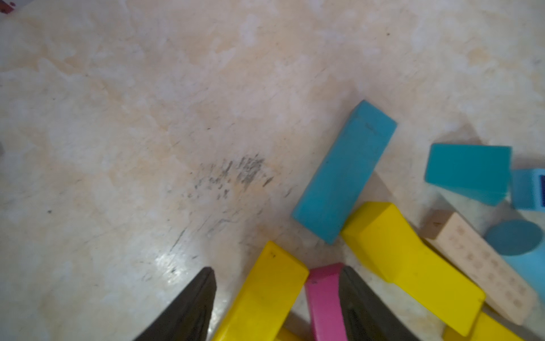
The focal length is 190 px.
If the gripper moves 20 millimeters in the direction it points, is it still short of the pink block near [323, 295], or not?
No

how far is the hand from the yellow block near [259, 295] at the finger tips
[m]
0.026 meters

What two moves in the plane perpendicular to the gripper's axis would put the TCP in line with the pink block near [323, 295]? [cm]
Right 2.8 centimeters; down 2.6 centimeters

